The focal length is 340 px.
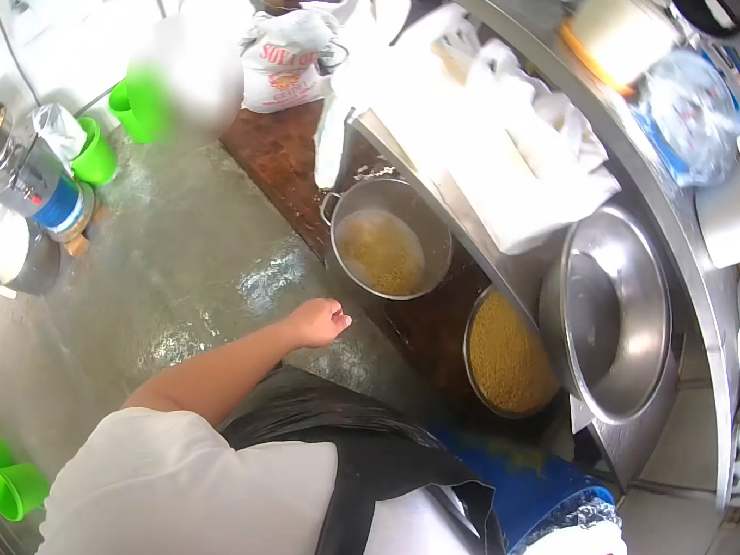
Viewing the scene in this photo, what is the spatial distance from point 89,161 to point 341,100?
135.7 cm

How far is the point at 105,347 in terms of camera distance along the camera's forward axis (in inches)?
46.06

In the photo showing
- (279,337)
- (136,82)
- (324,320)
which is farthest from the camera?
(136,82)

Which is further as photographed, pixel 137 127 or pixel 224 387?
pixel 137 127

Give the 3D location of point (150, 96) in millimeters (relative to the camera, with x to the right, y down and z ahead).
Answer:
(-1083, -943, 1254)

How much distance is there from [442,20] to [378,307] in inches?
43.40

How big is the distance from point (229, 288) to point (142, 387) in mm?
1157

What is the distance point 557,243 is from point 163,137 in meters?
1.789

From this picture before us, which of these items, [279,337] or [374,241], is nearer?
[279,337]

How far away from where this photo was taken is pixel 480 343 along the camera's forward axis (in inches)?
48.09

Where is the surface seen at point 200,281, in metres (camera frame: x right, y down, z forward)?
(-0.752, 0.020, 1.363)

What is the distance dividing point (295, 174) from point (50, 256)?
4.332ft

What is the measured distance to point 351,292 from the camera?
1440 mm

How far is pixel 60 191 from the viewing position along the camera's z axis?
0.961 meters

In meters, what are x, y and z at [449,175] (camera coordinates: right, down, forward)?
(0.191, -0.234, 0.744)

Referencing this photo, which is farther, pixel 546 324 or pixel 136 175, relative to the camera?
pixel 136 175

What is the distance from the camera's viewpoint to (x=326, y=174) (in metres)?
1.002

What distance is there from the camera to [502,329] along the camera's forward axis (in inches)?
48.16

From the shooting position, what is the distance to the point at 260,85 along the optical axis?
1.247 meters

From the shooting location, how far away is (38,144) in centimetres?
70.7

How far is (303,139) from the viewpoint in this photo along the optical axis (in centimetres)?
152.3

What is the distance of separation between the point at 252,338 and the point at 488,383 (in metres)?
1.036

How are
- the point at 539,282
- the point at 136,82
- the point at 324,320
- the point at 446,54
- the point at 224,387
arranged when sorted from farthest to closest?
the point at 136,82 > the point at 539,282 > the point at 446,54 > the point at 324,320 > the point at 224,387
